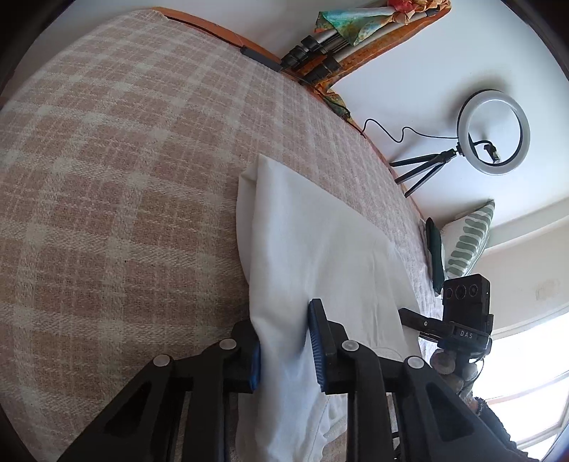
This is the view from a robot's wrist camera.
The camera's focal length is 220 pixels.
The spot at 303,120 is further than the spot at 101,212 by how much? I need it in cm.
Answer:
16 cm.
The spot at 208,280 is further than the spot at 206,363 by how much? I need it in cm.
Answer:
4 cm.
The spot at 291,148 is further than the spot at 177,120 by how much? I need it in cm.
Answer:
8 cm.
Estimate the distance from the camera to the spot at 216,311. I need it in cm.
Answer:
11 cm.
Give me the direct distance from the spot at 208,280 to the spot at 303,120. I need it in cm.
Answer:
22 cm.
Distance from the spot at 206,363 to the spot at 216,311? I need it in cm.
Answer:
4 cm.
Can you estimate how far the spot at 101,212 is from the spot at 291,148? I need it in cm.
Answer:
17 cm.
